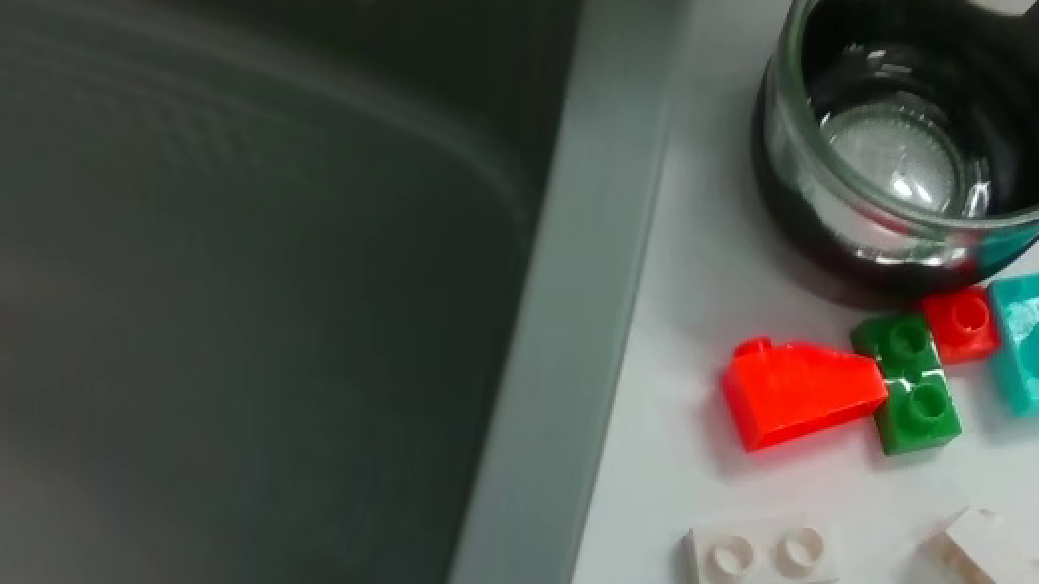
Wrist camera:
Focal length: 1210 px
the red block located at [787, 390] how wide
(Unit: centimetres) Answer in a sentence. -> In reality, the red block located at [787, 390] is 2.1 cm wide.
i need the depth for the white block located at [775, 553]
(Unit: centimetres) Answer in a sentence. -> Seen from the camera, the white block located at [775, 553] lies at a depth of 26.7 cm.
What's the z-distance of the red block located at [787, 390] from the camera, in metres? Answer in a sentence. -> Seen from the camera, the red block located at [787, 390] lies at a depth of 0.272 m.
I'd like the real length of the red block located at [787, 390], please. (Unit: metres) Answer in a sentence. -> Measured along its longest side, the red block located at [787, 390] is about 0.034 m.
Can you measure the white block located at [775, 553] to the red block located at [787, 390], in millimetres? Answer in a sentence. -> distance from the white block located at [775, 553] to the red block located at [787, 390] is roughly 37 mm
